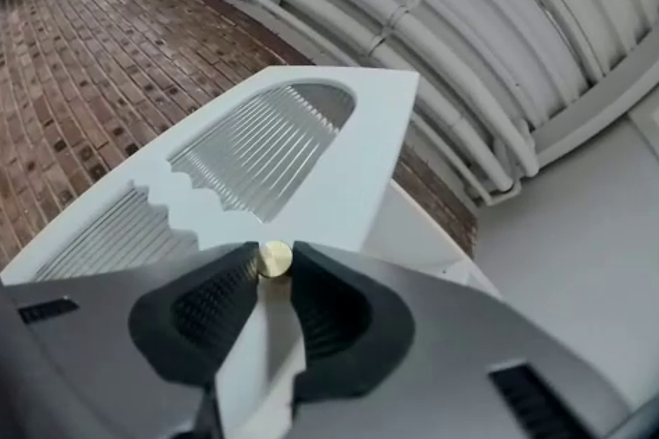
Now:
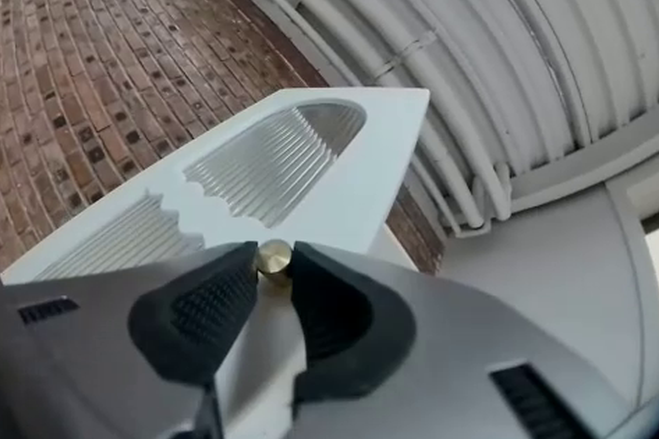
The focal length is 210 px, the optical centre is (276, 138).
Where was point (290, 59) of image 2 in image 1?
[281, 53]
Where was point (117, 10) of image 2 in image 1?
[104, 35]
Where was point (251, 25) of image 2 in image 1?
[236, 28]
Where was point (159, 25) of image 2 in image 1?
[146, 42]
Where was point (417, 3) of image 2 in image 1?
out of view
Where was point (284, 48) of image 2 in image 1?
[273, 43]
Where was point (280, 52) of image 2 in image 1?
[269, 48]
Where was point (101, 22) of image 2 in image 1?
[90, 49]
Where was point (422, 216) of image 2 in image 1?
[447, 190]
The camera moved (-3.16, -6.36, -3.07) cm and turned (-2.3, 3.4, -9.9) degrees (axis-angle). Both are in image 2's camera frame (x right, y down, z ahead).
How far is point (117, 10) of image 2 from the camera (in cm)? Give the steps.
In image 1: (104, 35)
Lens distortion: too large to triangulate
Estimated depth ≈ 70.8 cm
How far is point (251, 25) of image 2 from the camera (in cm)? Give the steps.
In image 1: (236, 28)
Lens distortion: too large to triangulate
Estimated depth ≈ 103.3 cm
